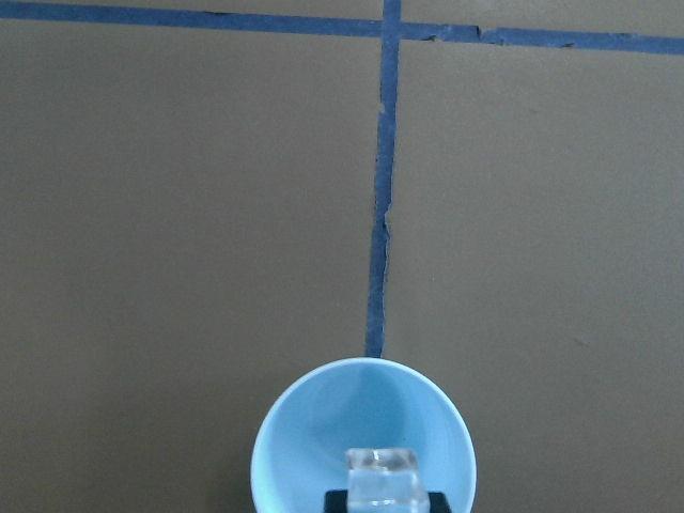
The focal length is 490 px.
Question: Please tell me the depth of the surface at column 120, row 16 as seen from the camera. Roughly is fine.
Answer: 11 inches.

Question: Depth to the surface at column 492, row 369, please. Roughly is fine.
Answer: 10 inches.

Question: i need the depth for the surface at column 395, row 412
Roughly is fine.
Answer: 10 inches.

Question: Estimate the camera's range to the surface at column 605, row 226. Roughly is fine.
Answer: 10 inches.

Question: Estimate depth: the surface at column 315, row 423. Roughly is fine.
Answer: 10 inches.

